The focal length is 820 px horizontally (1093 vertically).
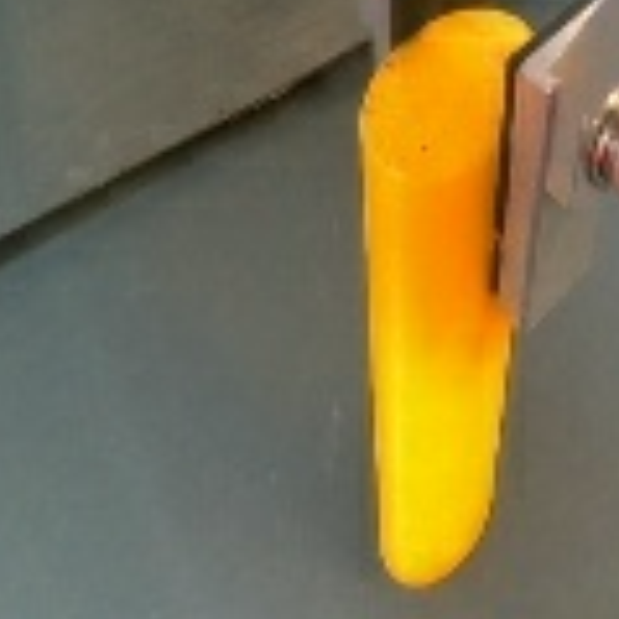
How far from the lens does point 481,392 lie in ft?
0.507

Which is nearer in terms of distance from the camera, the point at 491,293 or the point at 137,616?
the point at 491,293

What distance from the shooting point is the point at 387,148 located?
0.123 m

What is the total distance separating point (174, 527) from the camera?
0.205m

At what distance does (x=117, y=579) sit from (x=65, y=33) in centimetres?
12.2

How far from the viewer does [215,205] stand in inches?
10.21

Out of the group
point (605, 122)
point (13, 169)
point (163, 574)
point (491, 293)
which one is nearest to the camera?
point (605, 122)

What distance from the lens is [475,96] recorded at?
128 millimetres

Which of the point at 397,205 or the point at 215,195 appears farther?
the point at 215,195

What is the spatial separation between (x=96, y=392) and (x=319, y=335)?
6.1 cm

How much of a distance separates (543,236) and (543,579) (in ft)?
0.308

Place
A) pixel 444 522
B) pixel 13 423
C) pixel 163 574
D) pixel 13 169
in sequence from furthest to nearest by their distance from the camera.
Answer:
pixel 13 169, pixel 13 423, pixel 163 574, pixel 444 522

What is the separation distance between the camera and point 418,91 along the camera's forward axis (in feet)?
0.418

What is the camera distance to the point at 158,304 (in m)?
0.241

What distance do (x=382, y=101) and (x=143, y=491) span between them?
11.5 centimetres

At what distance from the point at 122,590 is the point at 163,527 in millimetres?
15

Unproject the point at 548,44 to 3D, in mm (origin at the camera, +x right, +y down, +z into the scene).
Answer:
(31, -26, 105)

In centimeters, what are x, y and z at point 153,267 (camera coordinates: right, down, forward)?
(-4.5, -0.9, 24.8)

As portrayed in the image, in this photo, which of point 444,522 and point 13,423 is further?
point 13,423

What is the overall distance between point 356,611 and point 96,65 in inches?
5.70

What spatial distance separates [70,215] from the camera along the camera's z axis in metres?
0.260

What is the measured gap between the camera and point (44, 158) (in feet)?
0.824

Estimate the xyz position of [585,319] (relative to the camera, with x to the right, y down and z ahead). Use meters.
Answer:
(0.079, 0.002, 0.227)
